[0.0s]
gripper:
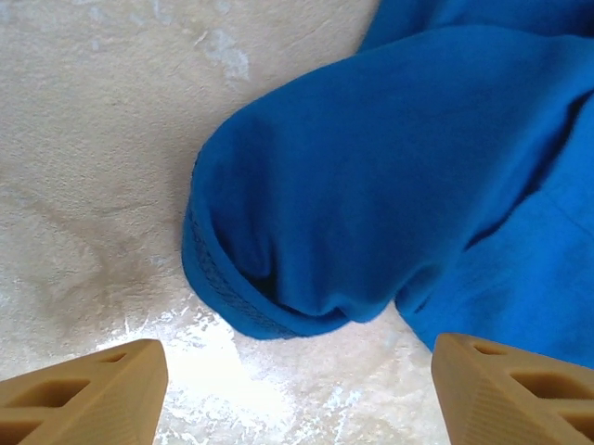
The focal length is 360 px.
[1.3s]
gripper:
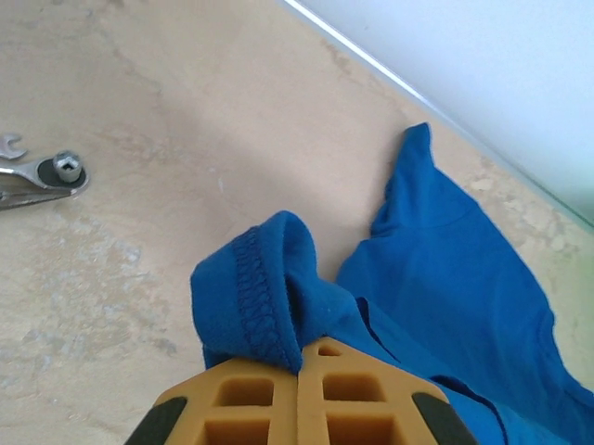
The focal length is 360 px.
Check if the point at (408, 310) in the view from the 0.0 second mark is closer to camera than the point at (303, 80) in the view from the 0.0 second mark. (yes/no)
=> No.
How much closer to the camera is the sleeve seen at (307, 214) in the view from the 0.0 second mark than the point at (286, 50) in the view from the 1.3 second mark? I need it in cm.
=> 31.4 centimeters.
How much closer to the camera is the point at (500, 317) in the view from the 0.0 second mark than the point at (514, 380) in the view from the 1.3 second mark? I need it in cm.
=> 28.6 centimeters.
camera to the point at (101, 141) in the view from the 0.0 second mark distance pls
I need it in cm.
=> 9.5 centimeters.
